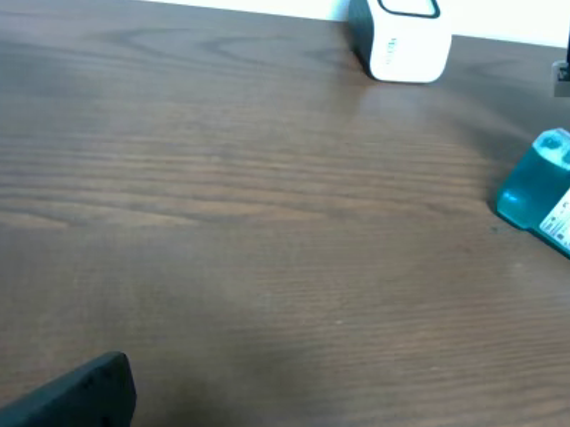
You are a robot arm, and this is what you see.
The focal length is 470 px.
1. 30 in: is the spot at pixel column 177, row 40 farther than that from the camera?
no
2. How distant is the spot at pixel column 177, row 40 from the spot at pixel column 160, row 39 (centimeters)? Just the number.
1.6
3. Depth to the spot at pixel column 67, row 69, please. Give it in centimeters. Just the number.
42.0
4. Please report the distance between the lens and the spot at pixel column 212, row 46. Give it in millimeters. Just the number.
488
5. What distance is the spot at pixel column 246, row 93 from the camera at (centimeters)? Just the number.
43.1
